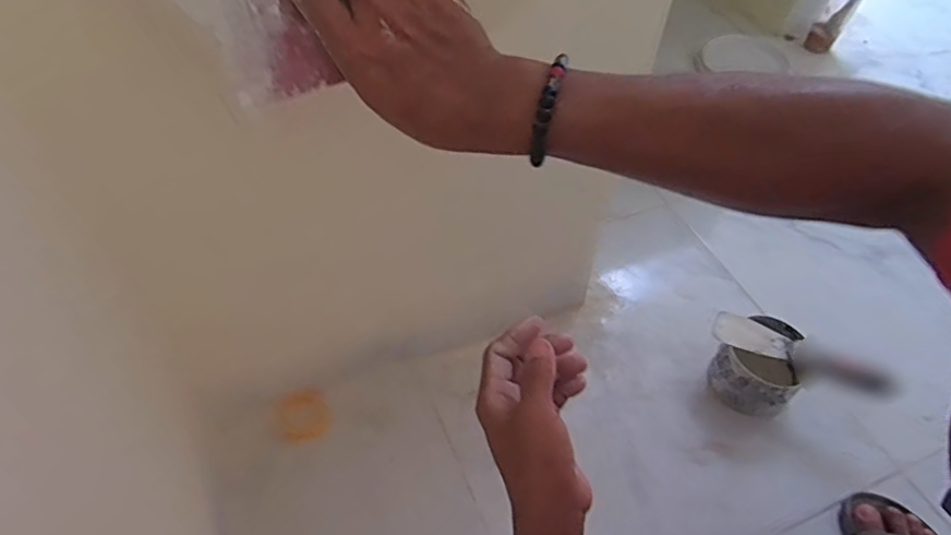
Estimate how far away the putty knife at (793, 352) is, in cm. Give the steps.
Edge pixels: (713, 325), (890, 394)
Physical size across the view ≈ 22.7 cm
Apparent size = √((890 - 713)² + (394 - 325)²) = 190 px
Focal length ≈ 610 px
Distance from the camera = focal length · physical size / apparent size = 610 · 22.7 / 190 = 72.9 cm
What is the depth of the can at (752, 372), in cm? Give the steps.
Edge pixels: (756, 314), (756, 417)
Physical size across the view ≈ 13.2 cm
Apparent size = 417 - 314 = 103 px
Distance from the camera = focal length · physical size / apparent size = 610 · 13.2 / 103 = 78.2 cm
